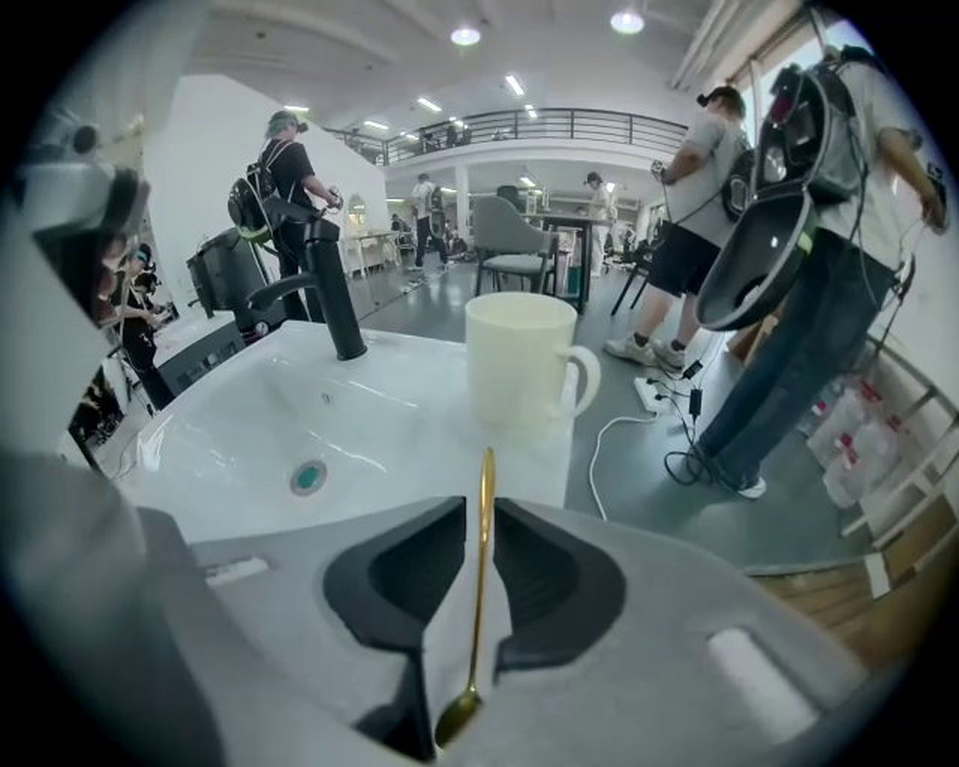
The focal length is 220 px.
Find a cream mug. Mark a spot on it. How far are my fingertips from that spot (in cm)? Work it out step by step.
Where the fingertips would meet: pixel (470, 488), depth ≈ 10.7 cm
Cream mug: pixel (520, 348), depth ≈ 13.8 cm
Forward = object depth - fingertip depth = 13.8 - 10.7 = 3.1 cm
Right of the fingertips ≈ 2.9 cm
Down from the fingertips ≈ -7.4 cm
Straight-line distance = √(forward² + right² + down²) = √(3.1² + 2.9² + (-7.4)²) = 8.5 cm
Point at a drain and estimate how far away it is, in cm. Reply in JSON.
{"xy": [307, 478], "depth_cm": 25.3}
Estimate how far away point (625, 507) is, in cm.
56.3
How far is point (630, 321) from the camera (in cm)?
179.0
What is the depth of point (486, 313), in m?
0.178
